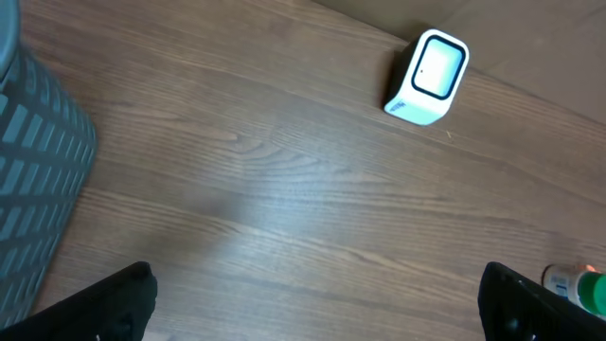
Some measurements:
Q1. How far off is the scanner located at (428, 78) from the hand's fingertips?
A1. About 44.8 cm

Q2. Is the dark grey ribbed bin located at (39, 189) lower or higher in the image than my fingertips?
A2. Higher

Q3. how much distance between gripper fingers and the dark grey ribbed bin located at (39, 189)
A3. About 28.2 cm

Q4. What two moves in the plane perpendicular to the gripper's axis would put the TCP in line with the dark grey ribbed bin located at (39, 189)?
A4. Left 22.7 cm, then down 5.7 cm

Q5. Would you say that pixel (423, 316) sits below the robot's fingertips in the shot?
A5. Yes

